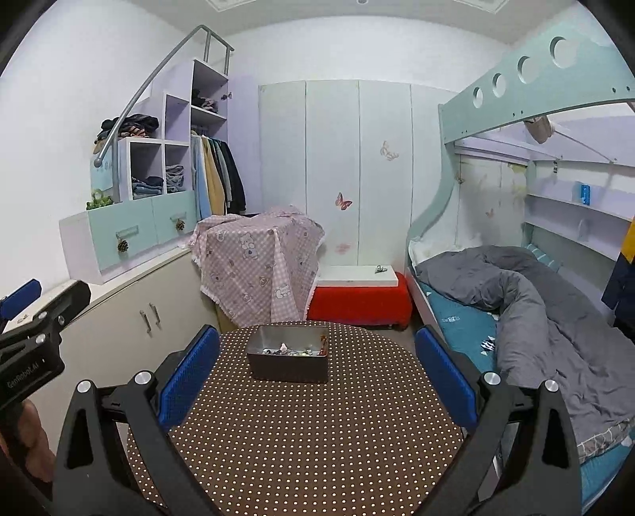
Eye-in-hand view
I want the one farther from the camera, pixel x=123, y=343 or pixel x=314, y=459.
Pixel x=123, y=343
How far from the camera would you say pixel x=472, y=145 is?
4.7 ft
From where this photo was taken, how far away is pixel x=431, y=165?
5.2 ft
What's the distance from my viewpoint to pixel x=318, y=114?
5.2 ft
distance camera pixel x=388, y=178
5.5 ft
Please tell me the depth of pixel x=258, y=401 as seen from the camera.
1.2 ft
If you stretched a string from pixel x=431, y=165 straight to pixel x=472, y=145, how long would it be?
1.3 ft
